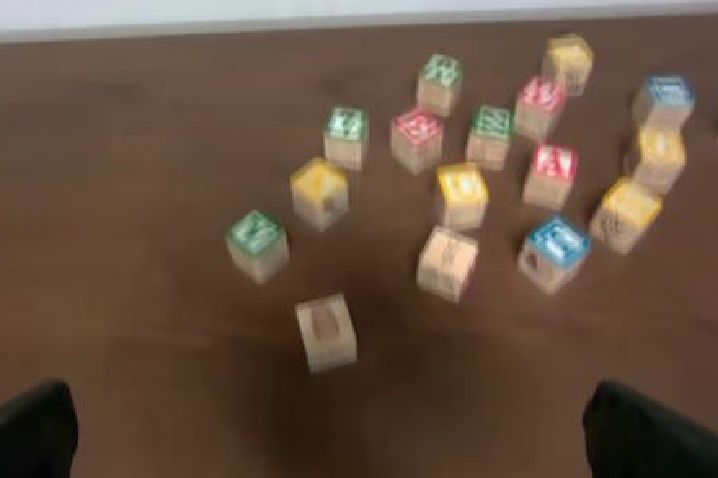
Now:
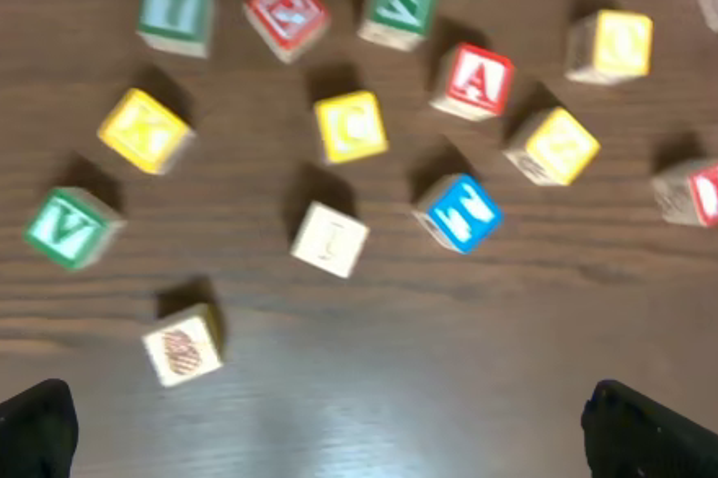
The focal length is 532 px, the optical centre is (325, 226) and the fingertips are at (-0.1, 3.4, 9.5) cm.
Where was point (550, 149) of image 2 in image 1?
[621, 203]
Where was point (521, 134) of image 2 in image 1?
[598, 209]
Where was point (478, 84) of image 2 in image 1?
[554, 160]
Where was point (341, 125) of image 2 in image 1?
[455, 181]
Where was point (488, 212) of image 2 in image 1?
[579, 239]
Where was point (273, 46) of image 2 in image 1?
[405, 161]
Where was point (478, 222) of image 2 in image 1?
[571, 245]
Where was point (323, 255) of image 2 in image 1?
[441, 261]
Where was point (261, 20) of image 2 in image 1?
[400, 126]
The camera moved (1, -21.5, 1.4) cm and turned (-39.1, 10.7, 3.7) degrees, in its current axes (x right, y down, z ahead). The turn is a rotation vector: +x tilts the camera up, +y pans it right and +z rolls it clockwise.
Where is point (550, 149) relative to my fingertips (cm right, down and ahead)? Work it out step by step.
In image 1: (621, 203)
Lens distortion: small
Corrected for the turn = (621, 203) rotated by (39.1, -10.7, -3.7) degrees = (555, -244)
Parallax in y = -244 - 149 = -393 px
Pixels from centre = -244 - 226 = -470 px
Depth = (focal length * move down - pixels from centre * move ahead) / parallax = (532 * (-21.5) - (-470) * 1.4) / (-393) = (-11438 - (-658)) / (-393) = -10780 / (-393) = 27.4 cm
Right of the camera = (x - centre x) * depth / focal length = (550 - 325) * 27.4 / 532 = 11.6 cm
Down from the camera = (y - centre y) * depth / focal length = (149 - 226) * 27.4 / 532 = -4.0 cm
Offset = (right, down, depth) - fingertips = (11.6, -4.0, 27.4) - (-0.1, 3.4, 9.5) = (11.7, -7.4, 17.9) cm
Would closing now pinch that exact spot? no
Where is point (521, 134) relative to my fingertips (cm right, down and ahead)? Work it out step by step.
In image 1: (598, 209)
Lens distortion: small
Corrected for the turn = (598, 209) rotated by (39.1, -10.7, -3.7) degrees = (528, -235)
Parallax in y = -235 - 134 = -369 px
Pixels from centre = -235 - 226 = -461 px
Depth = (focal length * move down - pixels from centre * move ahead) / parallax = (532 * (-21.5) - (-461) * 1.4) / (-369) = (-11438 - (-645.4)) / (-369) = -10792.6 / (-369) = 29.2 cm
Right of the camera = (x - centre x) * depth / focal length = (521 - 325) * 29.2 / 532 = 10.8 cm
Down from the camera = (y - centre y) * depth / focal length = (134 - 226) * 29.2 / 532 = -5.0 cm
Offset = (right, down, depth) - fingertips = (10.8, -5.0, 29.2) - (-0.1, 3.4, 9.5) = (10.9, -8.4, 19.7) cm
Would closing now pinch that exact spot? no
